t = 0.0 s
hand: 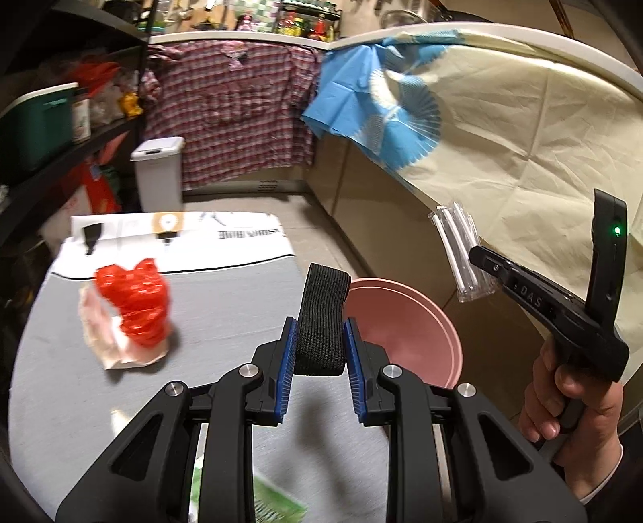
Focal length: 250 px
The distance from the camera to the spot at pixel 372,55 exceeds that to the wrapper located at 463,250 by 13.3in.
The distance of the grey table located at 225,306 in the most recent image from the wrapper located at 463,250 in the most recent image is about 11.0in.
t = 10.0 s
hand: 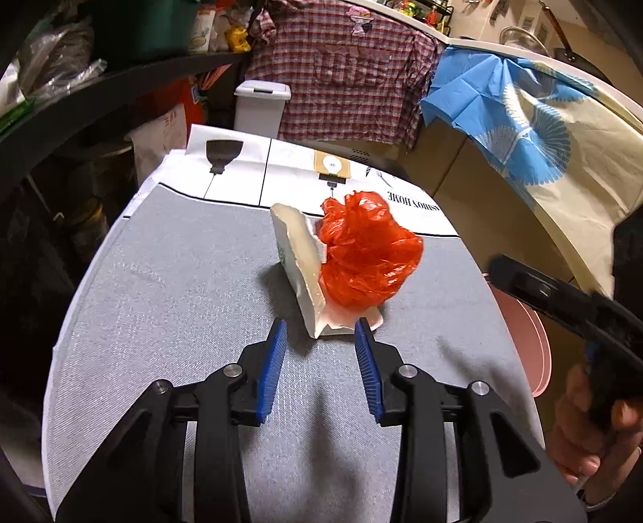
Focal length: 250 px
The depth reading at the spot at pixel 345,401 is 6.2in.
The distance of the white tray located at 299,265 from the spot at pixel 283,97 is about 30.7in.
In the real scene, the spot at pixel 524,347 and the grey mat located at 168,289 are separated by 23.5in, point to point.
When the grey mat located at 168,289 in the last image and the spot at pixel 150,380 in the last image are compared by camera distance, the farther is the grey mat located at 168,289 in the last image.
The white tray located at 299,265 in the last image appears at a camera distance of 6.1in.
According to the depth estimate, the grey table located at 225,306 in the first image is 11.4in from the camera.
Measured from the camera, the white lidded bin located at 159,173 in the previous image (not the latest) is 29.0in away.
